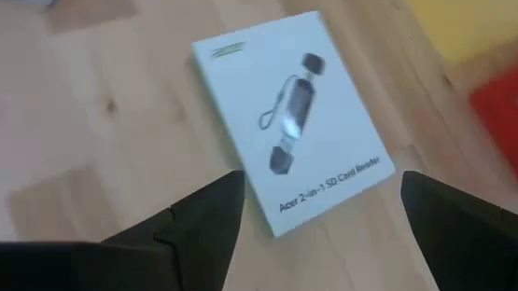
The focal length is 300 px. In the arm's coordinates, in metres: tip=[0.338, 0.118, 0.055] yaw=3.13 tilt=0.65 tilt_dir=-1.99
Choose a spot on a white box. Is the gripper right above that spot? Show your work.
White box: pixel (312, 152)
Spot straight below the gripper: (285, 186)
Error right in the picture ≈ 0.015 m
Error up in the picture ≈ 0.019 m
Picture right, in the arm's axes = (cos(yaw), sin(yaw)) = (cos(3.13), sin(3.13)) = (-1.000, 0.012)
Picture up, in the arm's axes = (-sin(yaw), cos(yaw)) = (-0.012, -1.000)
Move = error right × picture right + error up × picture up = 0.015 × (-1.000, 0.012) + 0.019 × (-0.012, -1.000) = (-0.015, -0.019) m
New position = tip + move = (0.338, 0.118) + (-0.015, -0.019) = (0.323, 0.099) m
Length of the move = √((-0.015)² + (-0.019)²) = 0.024 m
Lined up (within 0.02 m)? 0.024 ≥ 0.02, so no
